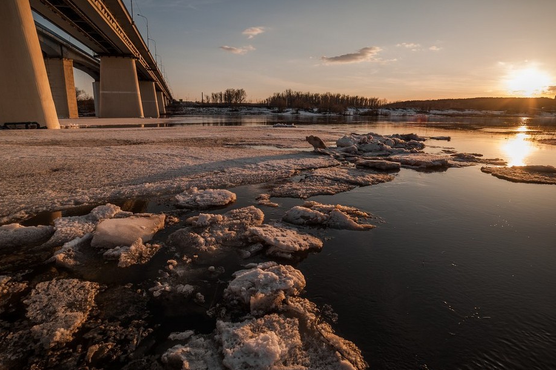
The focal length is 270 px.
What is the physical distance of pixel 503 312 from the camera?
238 centimetres

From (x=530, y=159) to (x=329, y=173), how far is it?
889cm

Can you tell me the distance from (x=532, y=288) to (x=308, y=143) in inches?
423

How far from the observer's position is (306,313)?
2.25m

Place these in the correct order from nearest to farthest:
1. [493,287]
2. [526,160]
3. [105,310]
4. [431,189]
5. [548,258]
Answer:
[105,310], [493,287], [548,258], [431,189], [526,160]

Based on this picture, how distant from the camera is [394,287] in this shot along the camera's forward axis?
263 centimetres

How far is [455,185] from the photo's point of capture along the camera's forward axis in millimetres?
6506

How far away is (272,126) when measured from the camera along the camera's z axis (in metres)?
26.0

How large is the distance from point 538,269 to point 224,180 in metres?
5.07

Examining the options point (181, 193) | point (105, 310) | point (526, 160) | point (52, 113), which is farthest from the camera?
point (52, 113)

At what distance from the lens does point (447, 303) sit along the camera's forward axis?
247 cm

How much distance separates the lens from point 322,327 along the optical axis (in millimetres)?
2096

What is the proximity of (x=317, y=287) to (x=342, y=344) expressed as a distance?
2.15 feet

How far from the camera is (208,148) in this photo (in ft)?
34.6

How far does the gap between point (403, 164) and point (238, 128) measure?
16456 millimetres

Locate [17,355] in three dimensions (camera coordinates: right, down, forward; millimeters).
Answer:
(-1701, 1101, 1696)

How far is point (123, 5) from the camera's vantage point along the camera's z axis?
22888 mm

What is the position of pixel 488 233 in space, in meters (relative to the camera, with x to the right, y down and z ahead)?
(2.91, 0.66, 3.92)

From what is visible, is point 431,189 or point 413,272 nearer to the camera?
point 413,272

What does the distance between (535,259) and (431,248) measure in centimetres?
109

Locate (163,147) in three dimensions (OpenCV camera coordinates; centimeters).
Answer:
(-457, -151, 1021)

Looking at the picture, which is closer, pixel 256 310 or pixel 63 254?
pixel 256 310

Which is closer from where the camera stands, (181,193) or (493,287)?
(493,287)
